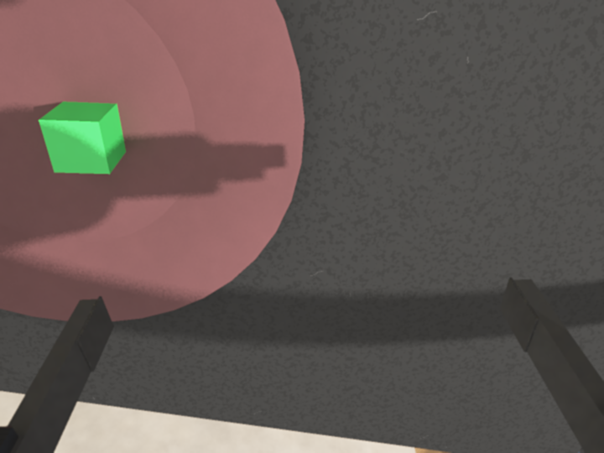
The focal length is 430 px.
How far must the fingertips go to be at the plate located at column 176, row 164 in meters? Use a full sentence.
Distance from the claw tips to the plate located at column 176, row 164 is estimated at 0.143 metres.
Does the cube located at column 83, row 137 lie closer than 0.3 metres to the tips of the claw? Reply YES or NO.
YES
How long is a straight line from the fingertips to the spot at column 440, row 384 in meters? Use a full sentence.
The gap between the jaw tips and the spot at column 440, row 384 is about 0.285 metres.
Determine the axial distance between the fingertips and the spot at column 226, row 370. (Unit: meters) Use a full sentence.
The approach-axis offset between the TCP and the spot at column 226, row 370 is 0.130 metres.
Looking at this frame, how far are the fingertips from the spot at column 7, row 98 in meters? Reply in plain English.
Distance from the fingertips to the spot at column 7, row 98: 0.188 metres.
